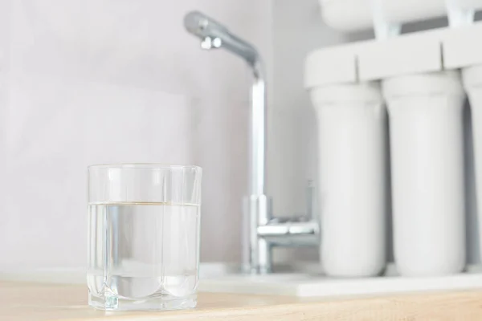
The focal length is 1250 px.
Q: Which object is physically larger, the glass rim or the white filter canister @ [427, 172]?
A: the white filter canister
Q: Do you know how wide the white filter canister @ [427, 172] is?
A: approximately 8.1 centimeters
Q: What is the real-world size of the glass base at its longest?
A: approximately 7.0 centimeters
Q: How long is the chrome pipe?
A: approximately 31.3 centimeters
Q: Tell me if the glass of water @ [143, 236] is wider than 9.4 centimeters.
A: no
Q: Give me the depth of the white filter canister @ [427, 172].
A: approximately 143.1 centimeters
